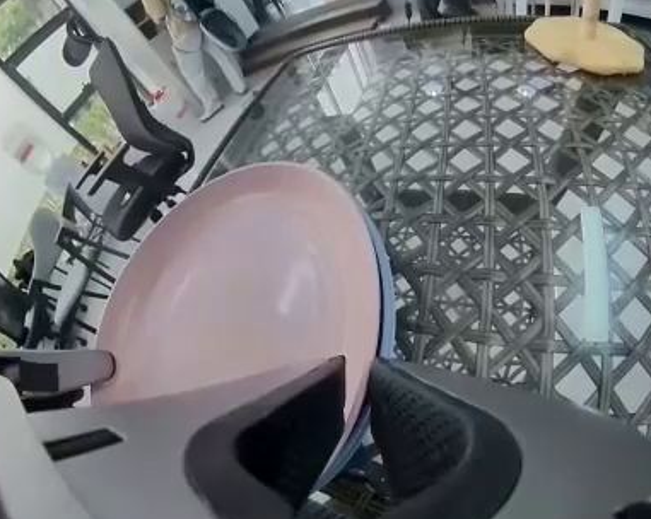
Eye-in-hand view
[request] how far away is the spot at (457, 229) from the camera in this shot
Measure in m.
[reply] 0.172 m
[request] The spot at (441, 127) or the spot at (479, 349): which one is farther away from the camera?
[reply] the spot at (441, 127)
[request] Find the depth of the spot at (337, 299). Measure in m.
[reply] 0.137 m
